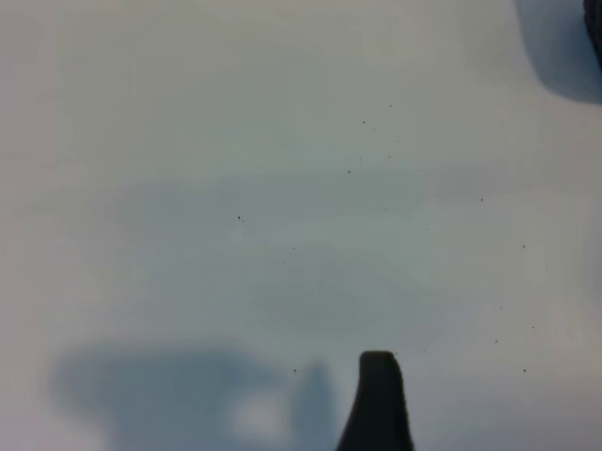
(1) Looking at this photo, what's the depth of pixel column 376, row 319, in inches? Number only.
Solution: 13.9
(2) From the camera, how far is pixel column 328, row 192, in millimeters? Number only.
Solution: 389
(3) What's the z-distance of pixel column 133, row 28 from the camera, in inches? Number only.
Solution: 17.5
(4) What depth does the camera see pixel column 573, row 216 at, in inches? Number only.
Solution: 15.3
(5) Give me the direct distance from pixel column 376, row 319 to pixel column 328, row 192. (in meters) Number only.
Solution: 0.103
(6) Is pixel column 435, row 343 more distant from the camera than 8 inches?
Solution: Yes.
